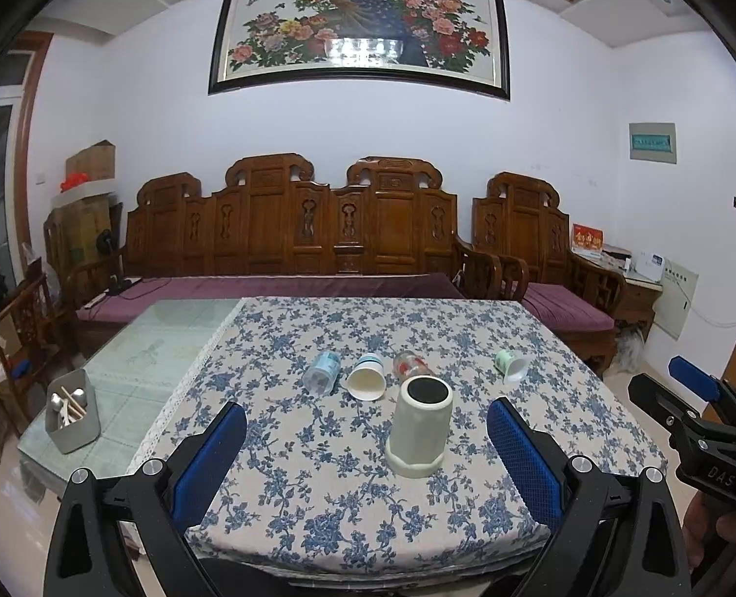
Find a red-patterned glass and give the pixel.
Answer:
(410, 364)

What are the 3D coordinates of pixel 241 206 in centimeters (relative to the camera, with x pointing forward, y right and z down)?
(155.4, -72.1, -53.4)

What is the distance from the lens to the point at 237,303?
94.3 centimetres

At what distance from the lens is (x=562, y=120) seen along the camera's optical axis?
142.0 centimetres

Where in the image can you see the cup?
(420,425)

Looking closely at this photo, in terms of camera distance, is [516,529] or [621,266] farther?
[621,266]

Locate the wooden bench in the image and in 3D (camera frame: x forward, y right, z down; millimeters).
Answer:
[295,230], at (1587, -396, -378)

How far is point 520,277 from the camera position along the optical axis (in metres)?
1.098

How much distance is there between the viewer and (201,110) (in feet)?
4.523

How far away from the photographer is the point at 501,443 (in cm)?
9.5

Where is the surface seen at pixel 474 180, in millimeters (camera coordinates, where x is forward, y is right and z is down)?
(1586, 621, -703)

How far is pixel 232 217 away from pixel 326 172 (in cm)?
59.3

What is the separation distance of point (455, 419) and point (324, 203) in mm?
1372

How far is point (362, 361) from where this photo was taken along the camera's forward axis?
0.557m

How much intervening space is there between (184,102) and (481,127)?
1857 mm

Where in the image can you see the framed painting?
(358,36)

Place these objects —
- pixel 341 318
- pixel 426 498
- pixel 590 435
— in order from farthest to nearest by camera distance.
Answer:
pixel 341 318 → pixel 590 435 → pixel 426 498

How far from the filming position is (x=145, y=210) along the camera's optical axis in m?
1.515

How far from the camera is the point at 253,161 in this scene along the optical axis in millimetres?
1501

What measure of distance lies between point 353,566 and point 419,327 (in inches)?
24.93

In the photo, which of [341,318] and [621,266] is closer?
[341,318]
